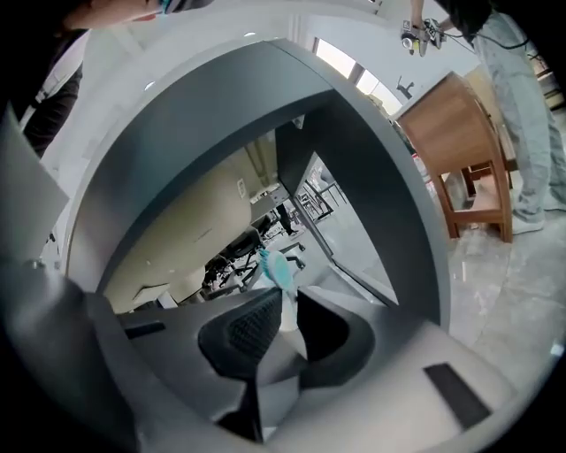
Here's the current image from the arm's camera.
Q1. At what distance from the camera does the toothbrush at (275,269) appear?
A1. Around 9.4 cm

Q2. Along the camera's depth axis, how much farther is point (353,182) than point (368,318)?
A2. Around 4.2 cm

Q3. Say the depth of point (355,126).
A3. Around 6.0 cm

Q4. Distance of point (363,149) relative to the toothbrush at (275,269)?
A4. Around 9.8 cm

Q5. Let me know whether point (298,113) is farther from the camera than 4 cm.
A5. Yes

